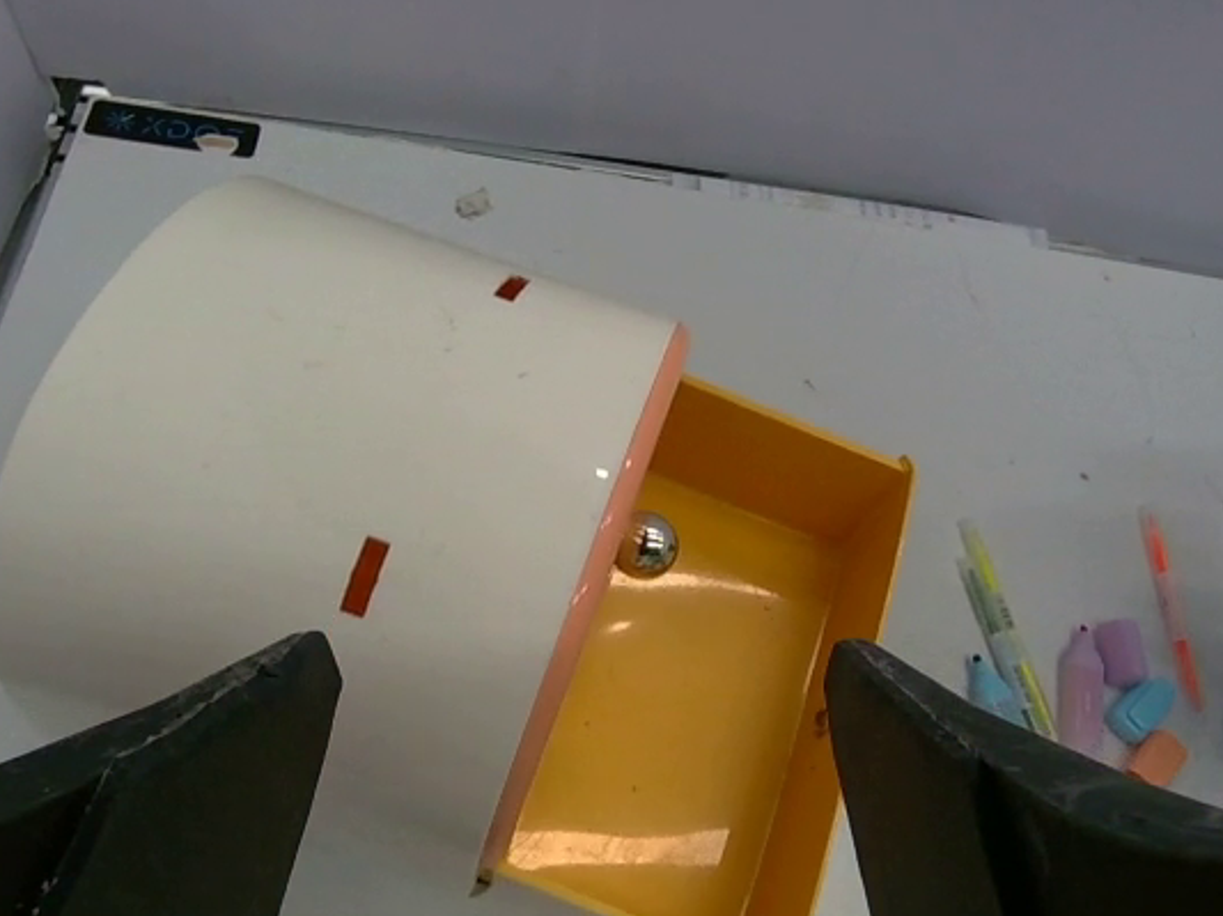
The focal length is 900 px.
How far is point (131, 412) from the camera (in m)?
0.251
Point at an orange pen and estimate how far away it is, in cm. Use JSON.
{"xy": [1155, 540], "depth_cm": 61.3}
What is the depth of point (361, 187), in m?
0.622
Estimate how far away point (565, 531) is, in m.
0.252
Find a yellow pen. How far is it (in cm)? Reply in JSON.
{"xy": [996, 609], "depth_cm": 56.6}
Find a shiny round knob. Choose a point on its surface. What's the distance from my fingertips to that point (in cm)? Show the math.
Where the fingertips would meet: pixel (576, 656), depth: about 14.9 cm
Shiny round knob: pixel (650, 547), depth: about 29.8 cm
Forward = object depth - fingertip depth = 29.8 - 14.9 = 14.9 cm
Right of the fingertips: about 1.9 cm
Down from the fingertips: about -1.9 cm
Total distance = sqrt(forward^2 + right^2 + down^2) = sqrt(14.9^2 + 1.9^2 + (-1.9)^2) = 15.1 cm
